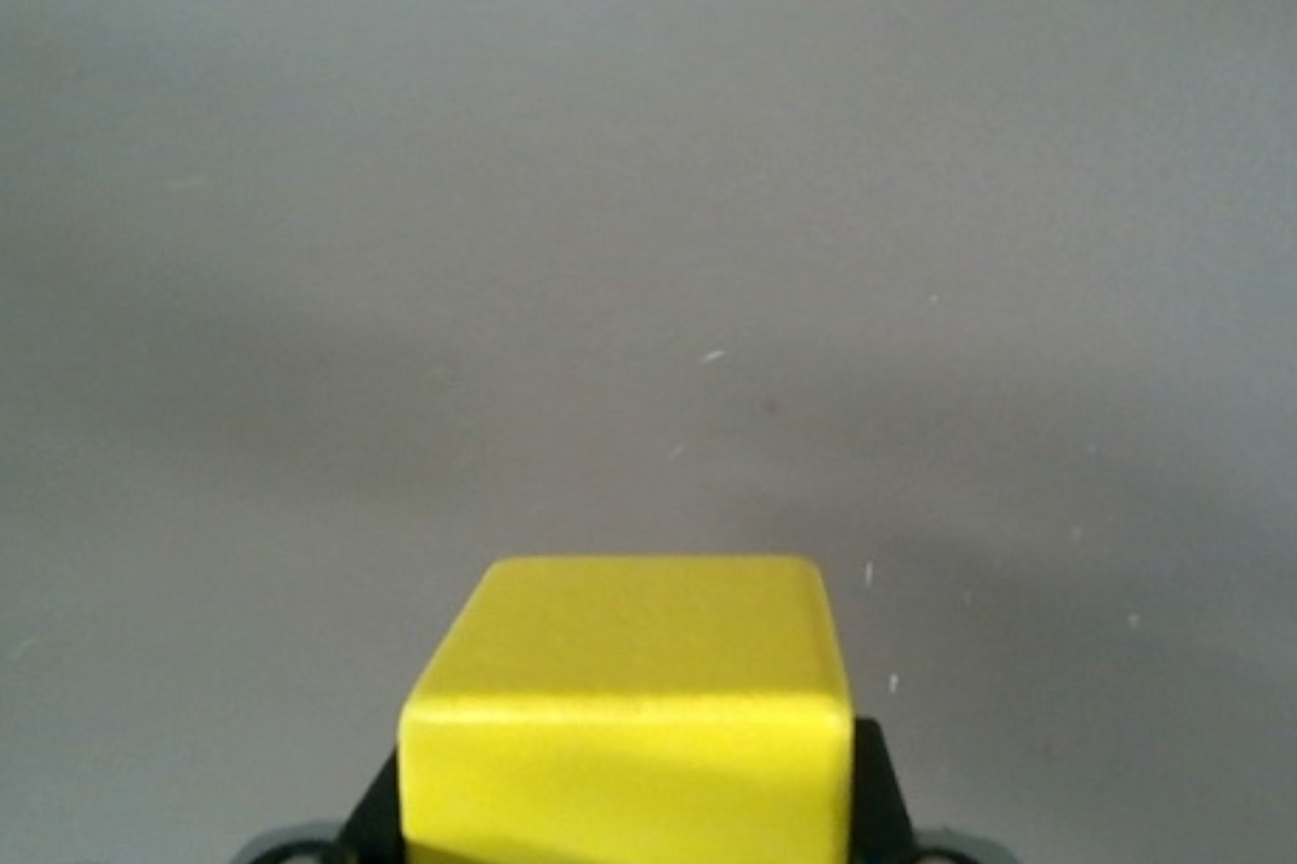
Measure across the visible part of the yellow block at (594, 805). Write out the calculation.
True span ≈ 5.1 cm
Endpoints: (403, 805), (848, 805)
Span in pixels = 848 - 403 = 445 px
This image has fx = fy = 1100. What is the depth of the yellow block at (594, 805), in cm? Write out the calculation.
Depth = focal length × true span / span in pixels = 1100 × 5.1 / 445 = 12.6 cm
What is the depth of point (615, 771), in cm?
12.5
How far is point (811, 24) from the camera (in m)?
0.30
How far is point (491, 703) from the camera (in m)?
0.12
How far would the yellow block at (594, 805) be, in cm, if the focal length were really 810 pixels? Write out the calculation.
Depth = focal length × true span / span in pixels = 810 × 5.1 / 445 = 9.3 cm
